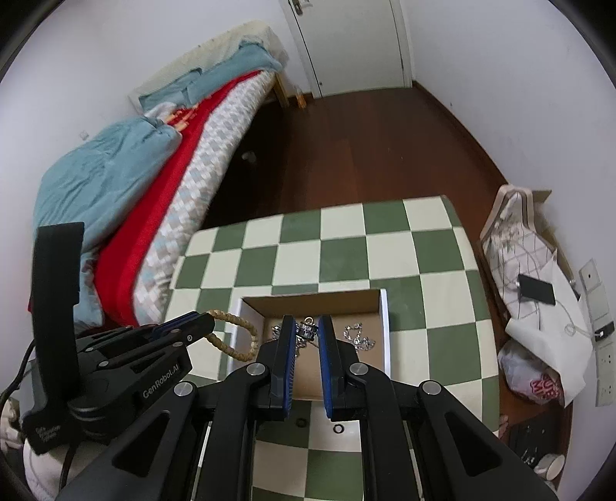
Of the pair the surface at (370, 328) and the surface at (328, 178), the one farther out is the surface at (328, 178).
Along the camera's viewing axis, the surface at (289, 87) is 170 cm out.
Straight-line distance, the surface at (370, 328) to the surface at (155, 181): 76 cm.
